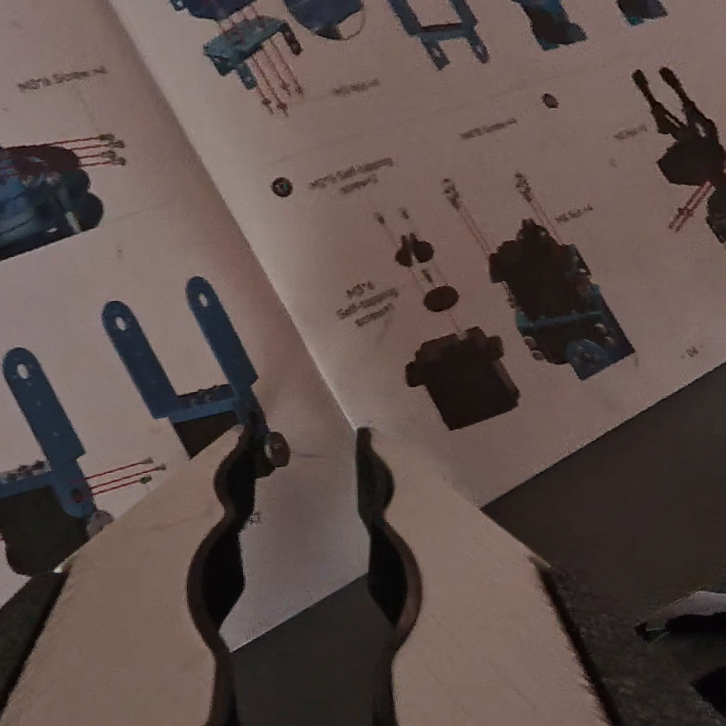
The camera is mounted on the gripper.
Question: How far away does the point at column 365, row 597 sit from the point where this was shot? (Unit: inches)
Answer: Somewhere near 5.8 inches.

Question: Which sits in front relative to the camera, the point at column 427, row 305 or the point at column 160, row 548?
Answer: The point at column 160, row 548 is closer.

Question: does the point at column 414, row 563 exceed 2.4 inches in distance from the camera
Reply YES or NO.
Answer: YES

Question: Please estimate how far the point at column 414, row 563 lies from the point at column 446, row 189. (Unit: inches)
Answer: 5.1 inches

Question: What is the distance between the camera and the point at column 591, row 197? (Unit: inches)
Answer: I'd say 8.5 inches.

Question: The point at column 446, row 189 is it farther from camera than the point at column 540, row 77? Reply YES or NO.
Answer: NO

Question: What is the Euclidean distance between the point at column 591, row 197 and the point at column 365, row 597? (Unit: inches)
Answer: Around 5.5 inches, point to point.

